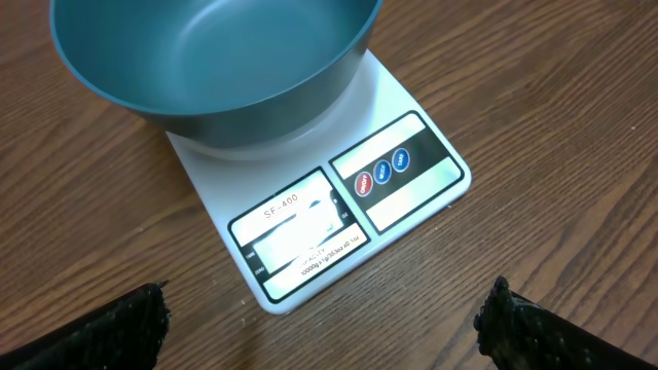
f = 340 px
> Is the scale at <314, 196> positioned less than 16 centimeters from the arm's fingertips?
yes
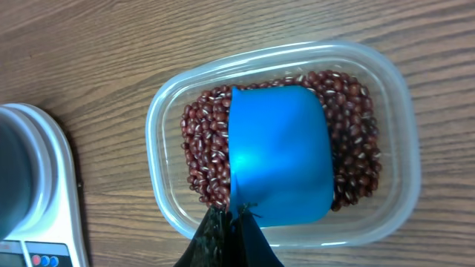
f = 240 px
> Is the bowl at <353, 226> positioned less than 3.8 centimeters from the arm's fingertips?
no
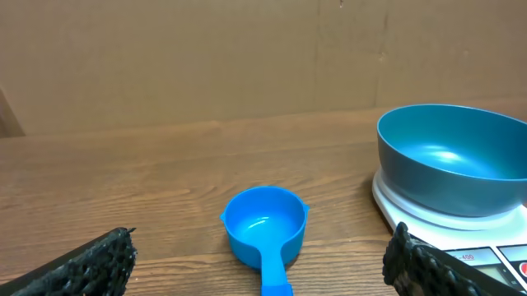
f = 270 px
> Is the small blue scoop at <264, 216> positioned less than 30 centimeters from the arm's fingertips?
yes
